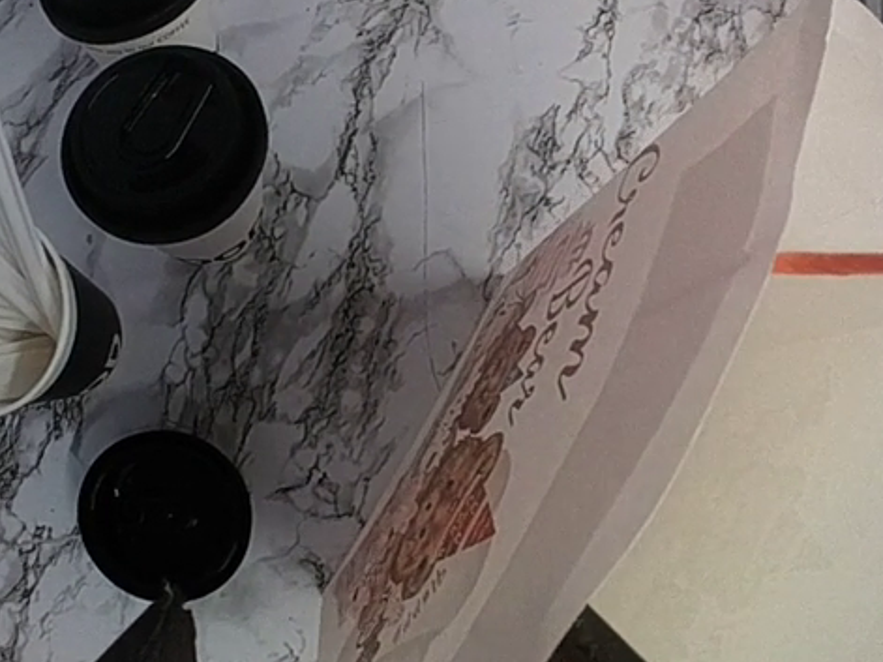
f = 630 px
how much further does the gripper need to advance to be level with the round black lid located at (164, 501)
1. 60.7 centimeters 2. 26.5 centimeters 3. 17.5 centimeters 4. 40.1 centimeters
3
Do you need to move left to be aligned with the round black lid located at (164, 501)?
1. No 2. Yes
2
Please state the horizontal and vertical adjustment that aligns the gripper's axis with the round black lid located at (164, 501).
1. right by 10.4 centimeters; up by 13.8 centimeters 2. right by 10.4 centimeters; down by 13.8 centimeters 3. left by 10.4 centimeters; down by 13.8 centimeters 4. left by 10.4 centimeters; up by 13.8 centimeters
3
